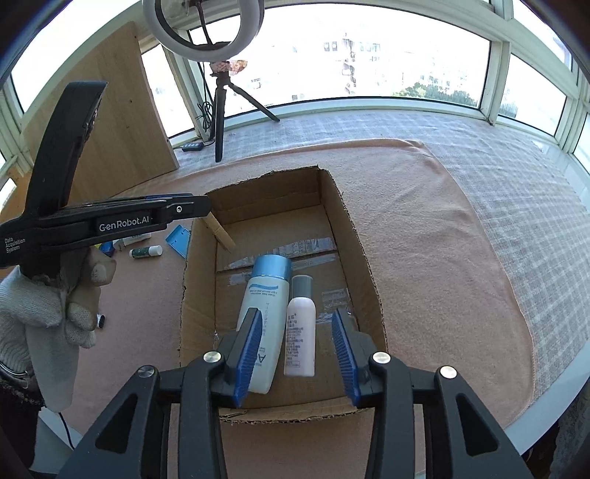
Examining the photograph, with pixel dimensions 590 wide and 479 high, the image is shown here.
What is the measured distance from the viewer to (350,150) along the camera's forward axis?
38.6 cm

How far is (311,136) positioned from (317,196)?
0.220 metres

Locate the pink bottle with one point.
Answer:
(300, 331)

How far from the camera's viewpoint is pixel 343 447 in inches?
6.25

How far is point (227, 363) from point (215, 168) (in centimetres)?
42.6

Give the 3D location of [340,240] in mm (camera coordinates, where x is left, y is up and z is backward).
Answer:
(-50, 17, -255)

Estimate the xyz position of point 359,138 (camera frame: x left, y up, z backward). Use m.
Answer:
(-0.131, 0.242, -0.415)

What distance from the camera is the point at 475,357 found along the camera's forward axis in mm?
178

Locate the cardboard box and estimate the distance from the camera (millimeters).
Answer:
(354, 236), 210 millimeters

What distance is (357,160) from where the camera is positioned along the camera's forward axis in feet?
1.205

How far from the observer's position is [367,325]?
193 millimetres

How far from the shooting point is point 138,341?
24.3 centimetres

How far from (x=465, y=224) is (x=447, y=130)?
34.8 centimetres

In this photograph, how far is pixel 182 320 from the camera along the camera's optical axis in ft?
0.611

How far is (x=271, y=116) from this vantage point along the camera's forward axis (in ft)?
1.570

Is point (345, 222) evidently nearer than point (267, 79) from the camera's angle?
Yes

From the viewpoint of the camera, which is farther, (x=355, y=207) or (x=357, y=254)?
(x=355, y=207)

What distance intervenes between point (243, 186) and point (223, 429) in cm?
29.0

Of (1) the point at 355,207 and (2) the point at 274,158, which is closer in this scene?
(1) the point at 355,207
